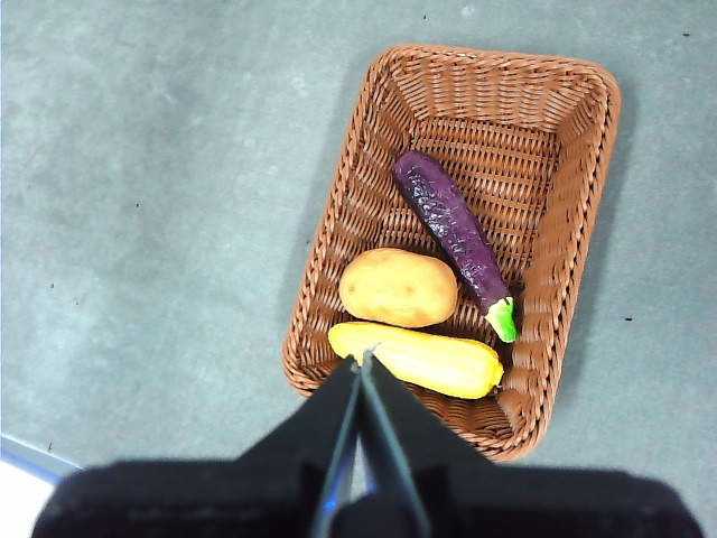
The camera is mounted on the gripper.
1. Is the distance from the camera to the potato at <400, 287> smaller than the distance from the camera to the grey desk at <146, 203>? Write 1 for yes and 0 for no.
1
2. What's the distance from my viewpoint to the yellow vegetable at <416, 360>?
36.9 cm
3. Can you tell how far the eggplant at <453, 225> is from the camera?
38.7 cm
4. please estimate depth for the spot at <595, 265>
40.3 cm
